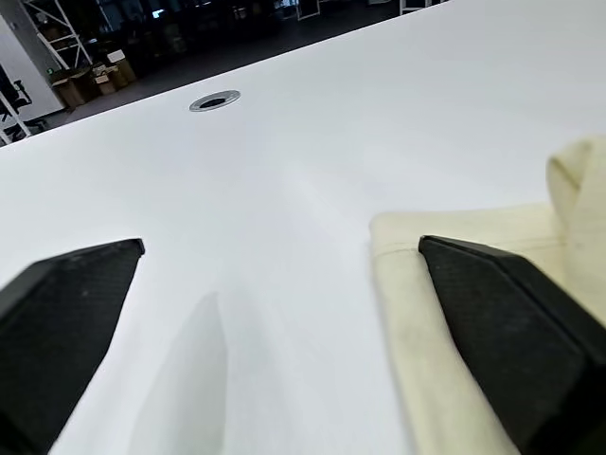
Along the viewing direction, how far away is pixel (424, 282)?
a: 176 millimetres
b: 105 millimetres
b
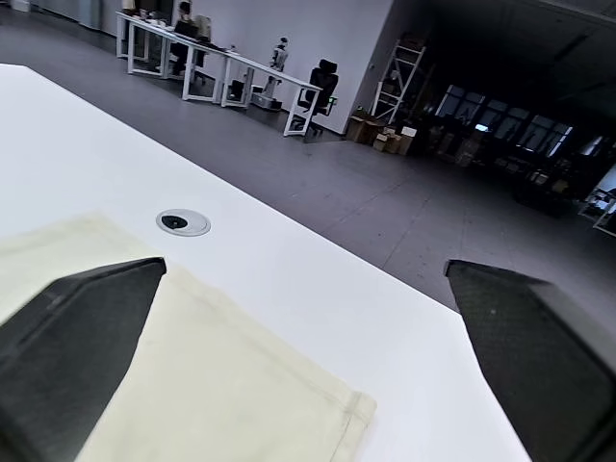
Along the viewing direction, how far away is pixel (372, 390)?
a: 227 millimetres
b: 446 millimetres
a
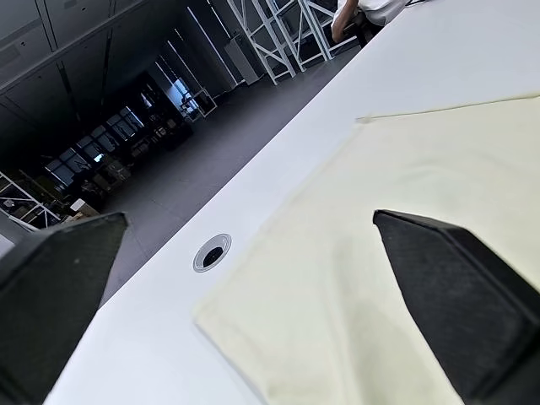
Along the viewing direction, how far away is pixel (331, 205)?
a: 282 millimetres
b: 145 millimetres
a
